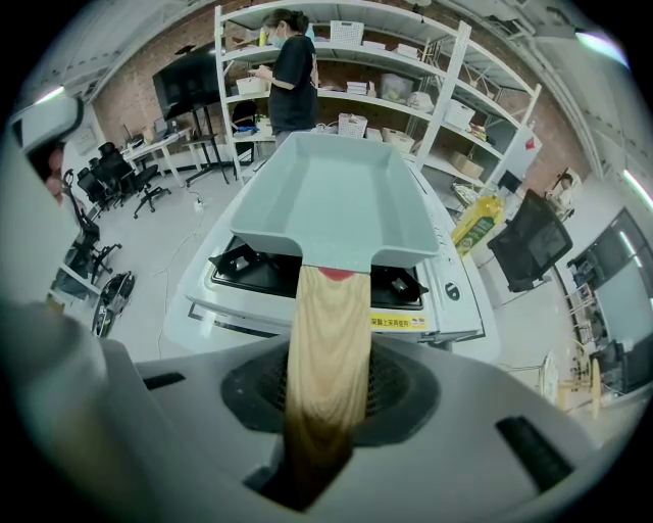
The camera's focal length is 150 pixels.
i need the depth for the point at (230, 184)
Answer in meters. Roughly is fine. Digits only. -> 1.8
i need the depth for the point at (394, 132)
Answer in meters. Roughly is fine. Digits only. -> 1.3
i need the depth for the point at (245, 178)
Answer in meters. Roughly is fine. Digits only. -> 1.8
i need the depth for the point at (214, 181)
Answer in meters. Roughly is fine. Digits only. -> 1.8
i need the depth for the point at (270, 144)
Answer in meters. Roughly is fine. Digits only. -> 1.8
i need the depth for the point at (423, 141)
Answer in meters. Roughly is fine. Digits only. -> 1.1
So is the point at (462, 243) further from the camera than 0.4 m, would you say? True or false? -> False
The point at (245, 178) and the point at (214, 181): distance (meters)? Roughly is fine. Digits only. -> 0.6
